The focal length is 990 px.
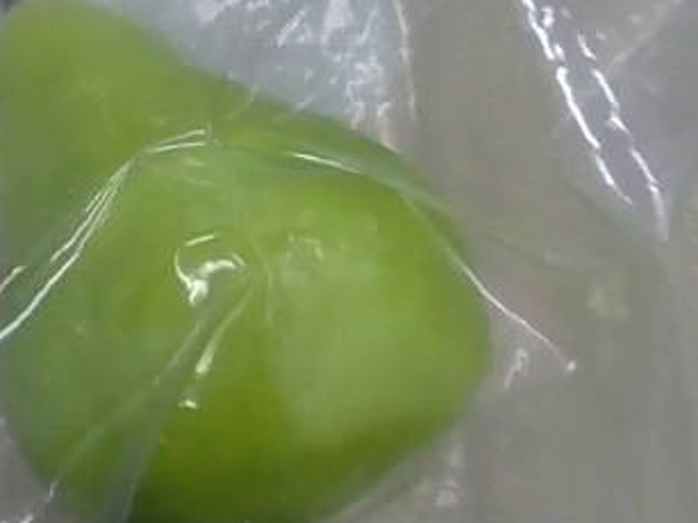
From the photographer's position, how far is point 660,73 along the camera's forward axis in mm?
194

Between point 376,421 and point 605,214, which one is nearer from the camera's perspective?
point 376,421

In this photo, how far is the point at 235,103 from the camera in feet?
0.491

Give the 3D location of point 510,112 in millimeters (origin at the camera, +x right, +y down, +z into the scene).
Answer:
(29, -27, 189)

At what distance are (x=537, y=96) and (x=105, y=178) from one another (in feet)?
0.294

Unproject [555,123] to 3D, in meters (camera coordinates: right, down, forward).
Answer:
(0.037, -0.025, 0.190)

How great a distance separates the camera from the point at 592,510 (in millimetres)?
196

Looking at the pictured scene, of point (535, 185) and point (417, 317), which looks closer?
point (417, 317)

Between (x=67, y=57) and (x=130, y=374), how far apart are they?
0.056 metres

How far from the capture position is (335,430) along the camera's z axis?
126 millimetres

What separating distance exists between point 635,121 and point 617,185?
0.040 ft

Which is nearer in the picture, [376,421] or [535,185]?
[376,421]

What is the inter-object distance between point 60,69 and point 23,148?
1.4cm

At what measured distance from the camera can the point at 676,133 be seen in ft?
0.640

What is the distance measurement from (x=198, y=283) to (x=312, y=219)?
18 mm

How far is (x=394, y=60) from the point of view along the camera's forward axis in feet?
0.603

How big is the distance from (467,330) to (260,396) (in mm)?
33

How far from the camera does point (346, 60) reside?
7.17 inches

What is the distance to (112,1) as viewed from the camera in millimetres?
173

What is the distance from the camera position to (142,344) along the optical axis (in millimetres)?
122

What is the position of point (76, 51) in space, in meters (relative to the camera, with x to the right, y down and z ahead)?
(-0.042, -0.032, 0.150)
